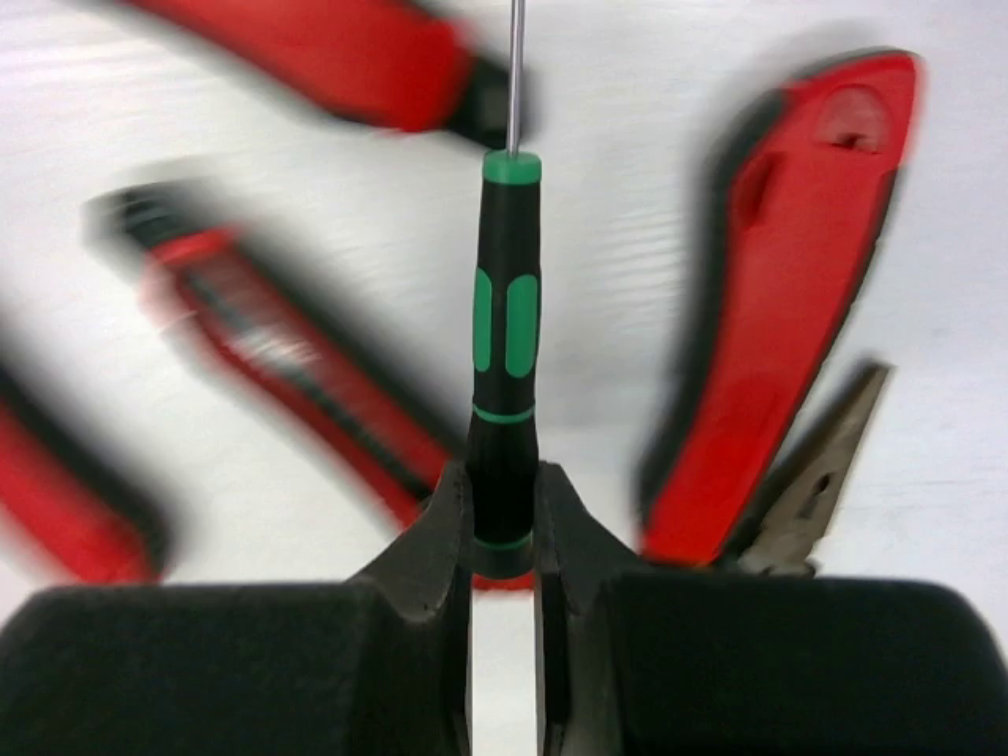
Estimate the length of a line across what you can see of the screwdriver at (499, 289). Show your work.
Actual span ≈ 1.2 cm
Edges: (474, 289), (539, 290)
Span in the image = √((539 - 474)² + (290 - 289)²) = 65 px
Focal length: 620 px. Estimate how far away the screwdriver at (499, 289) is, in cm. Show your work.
Distance from the camera = focal length × actual span / span in the image = 620 × 1.2 / 65 = 11.4 cm
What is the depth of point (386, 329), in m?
0.170
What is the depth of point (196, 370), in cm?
17.8
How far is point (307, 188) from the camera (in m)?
0.153
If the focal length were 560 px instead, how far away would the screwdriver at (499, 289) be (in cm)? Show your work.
Distance from the camera = focal length × actual span / span in the image = 560 × 1.2 / 65 = 10.3 cm
